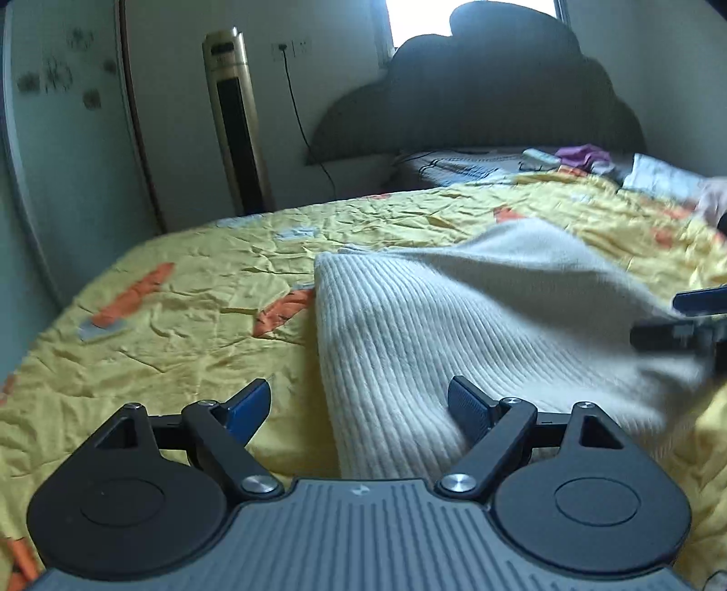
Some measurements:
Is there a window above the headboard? Yes, partly in view.
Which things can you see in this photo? A ribbed pale garment, a patterned yellow bedspread, a dark headboard, a tall tower-shaped appliance, a wall outlet with a cord, a window, some folded cloths and black gripper parts with blue pads.
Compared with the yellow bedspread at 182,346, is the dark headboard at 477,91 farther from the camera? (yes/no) yes
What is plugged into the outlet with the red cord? The cord at the outlet is black, not red.
